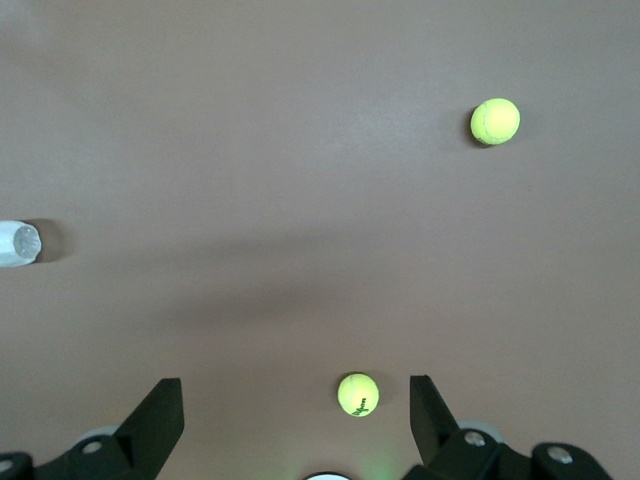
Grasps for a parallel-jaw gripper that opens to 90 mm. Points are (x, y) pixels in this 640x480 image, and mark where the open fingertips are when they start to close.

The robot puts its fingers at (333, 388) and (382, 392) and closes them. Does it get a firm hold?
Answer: Yes

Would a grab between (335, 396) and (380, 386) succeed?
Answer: Yes

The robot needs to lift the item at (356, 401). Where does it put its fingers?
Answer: [[333, 393], [383, 389]]

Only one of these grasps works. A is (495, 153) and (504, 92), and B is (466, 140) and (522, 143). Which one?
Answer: A

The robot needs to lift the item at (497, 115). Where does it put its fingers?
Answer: [[485, 94], [498, 150]]

